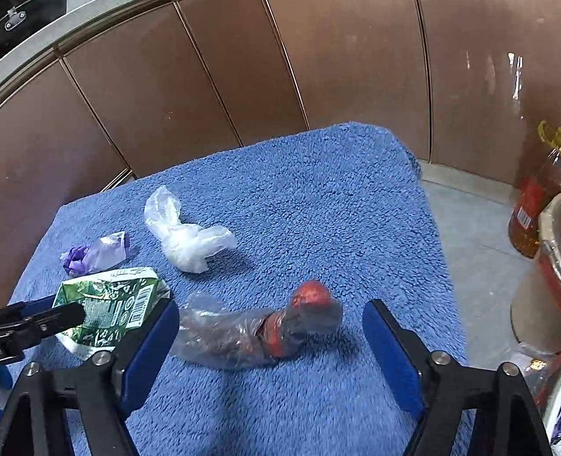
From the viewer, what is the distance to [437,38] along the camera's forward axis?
446 mm

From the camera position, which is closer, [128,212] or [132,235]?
[132,235]

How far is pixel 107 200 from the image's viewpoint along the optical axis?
342 mm

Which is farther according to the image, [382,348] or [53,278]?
[53,278]

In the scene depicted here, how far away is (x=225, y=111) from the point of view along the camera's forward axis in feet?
2.203

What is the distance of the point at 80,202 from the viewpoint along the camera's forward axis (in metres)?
0.386

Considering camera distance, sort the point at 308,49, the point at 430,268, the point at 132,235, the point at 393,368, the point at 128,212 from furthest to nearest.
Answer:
1. the point at 308,49
2. the point at 128,212
3. the point at 132,235
4. the point at 430,268
5. the point at 393,368

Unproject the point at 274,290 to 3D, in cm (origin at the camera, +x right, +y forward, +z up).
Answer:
(-0.3, 16.4, -3.8)

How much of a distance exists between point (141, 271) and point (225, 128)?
585 mm

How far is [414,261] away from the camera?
0.480 ft

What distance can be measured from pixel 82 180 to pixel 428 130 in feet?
2.870

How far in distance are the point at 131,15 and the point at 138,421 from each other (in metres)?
0.676

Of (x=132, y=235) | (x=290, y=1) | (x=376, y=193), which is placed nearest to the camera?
(x=376, y=193)

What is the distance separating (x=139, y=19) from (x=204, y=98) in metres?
0.270

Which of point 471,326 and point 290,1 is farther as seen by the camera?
point 290,1

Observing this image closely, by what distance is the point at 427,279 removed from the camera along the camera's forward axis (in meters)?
0.136

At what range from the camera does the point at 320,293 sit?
0.099 m

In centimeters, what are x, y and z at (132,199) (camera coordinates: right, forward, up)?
(-19.0, 31.2, 3.8)

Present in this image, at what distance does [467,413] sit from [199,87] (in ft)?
2.382

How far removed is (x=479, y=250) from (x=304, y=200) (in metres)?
0.644

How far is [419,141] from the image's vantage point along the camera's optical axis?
0.710 m

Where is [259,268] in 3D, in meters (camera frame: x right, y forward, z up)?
(-0.014, 0.179, -0.027)

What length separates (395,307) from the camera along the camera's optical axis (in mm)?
133
